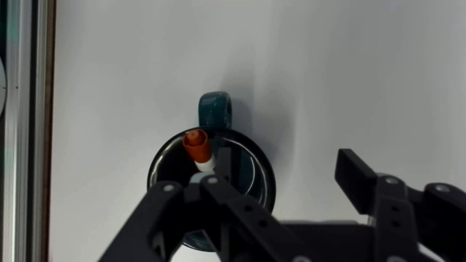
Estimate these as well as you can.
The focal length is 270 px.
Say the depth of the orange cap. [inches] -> approximately 8 inches
